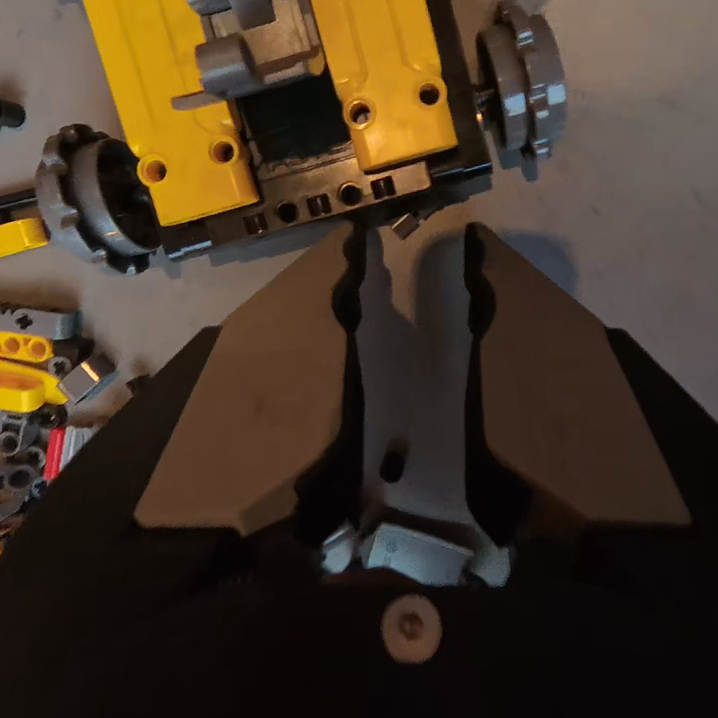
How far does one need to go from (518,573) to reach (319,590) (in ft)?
0.072

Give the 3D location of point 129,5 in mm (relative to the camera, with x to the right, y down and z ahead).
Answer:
(-50, -78, 106)

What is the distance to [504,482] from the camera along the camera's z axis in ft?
0.233

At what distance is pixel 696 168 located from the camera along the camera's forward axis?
13.3 cm

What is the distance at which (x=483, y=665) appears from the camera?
0.052 metres

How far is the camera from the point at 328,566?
0.178 m

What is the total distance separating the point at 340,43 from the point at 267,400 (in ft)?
0.256

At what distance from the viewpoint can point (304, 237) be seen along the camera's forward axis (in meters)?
0.155

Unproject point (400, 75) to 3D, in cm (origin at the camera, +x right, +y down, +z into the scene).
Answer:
(0.9, -6.3, 10.3)

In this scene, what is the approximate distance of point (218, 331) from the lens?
9.7 centimetres

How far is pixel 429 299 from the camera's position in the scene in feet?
0.508

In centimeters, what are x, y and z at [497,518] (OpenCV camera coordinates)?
(2.1, 2.2, 7.7)

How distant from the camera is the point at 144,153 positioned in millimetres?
115

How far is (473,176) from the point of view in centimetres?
12.0
